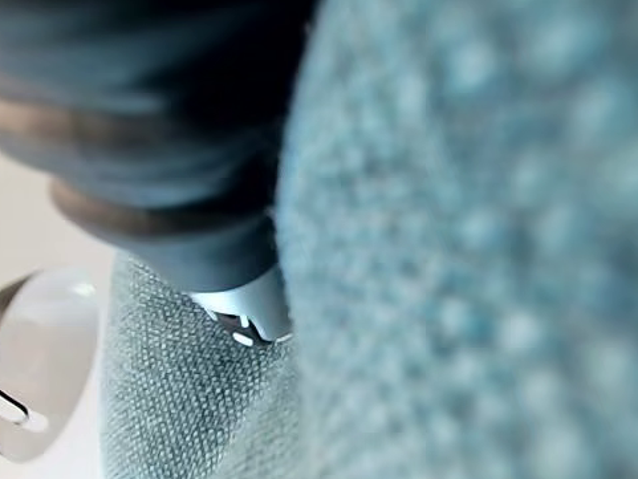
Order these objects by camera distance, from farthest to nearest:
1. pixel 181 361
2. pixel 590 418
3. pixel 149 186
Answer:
pixel 181 361
pixel 149 186
pixel 590 418

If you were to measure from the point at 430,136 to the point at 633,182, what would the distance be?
1.8 centimetres

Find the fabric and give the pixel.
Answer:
(513, 255)

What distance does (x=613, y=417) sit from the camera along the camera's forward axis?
0.035 metres

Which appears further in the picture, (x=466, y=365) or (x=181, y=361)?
(x=181, y=361)

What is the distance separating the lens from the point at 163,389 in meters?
0.093

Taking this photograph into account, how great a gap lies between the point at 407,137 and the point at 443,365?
0.024m

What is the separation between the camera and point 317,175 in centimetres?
5.6

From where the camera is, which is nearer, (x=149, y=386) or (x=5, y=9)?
(x=5, y=9)

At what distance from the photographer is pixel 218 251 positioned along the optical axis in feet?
0.238

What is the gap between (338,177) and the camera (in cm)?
5.3

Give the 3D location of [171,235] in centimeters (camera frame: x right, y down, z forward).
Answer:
(-2.4, -0.1, 6.8)

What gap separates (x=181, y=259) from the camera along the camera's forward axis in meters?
0.072

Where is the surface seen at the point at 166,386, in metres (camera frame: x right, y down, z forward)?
(-0.034, 0.033, 0.093)

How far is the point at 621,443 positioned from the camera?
3.4 centimetres

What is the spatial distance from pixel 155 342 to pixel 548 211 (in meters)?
0.087

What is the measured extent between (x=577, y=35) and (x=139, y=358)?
10.0cm

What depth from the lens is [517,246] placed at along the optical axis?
40 mm
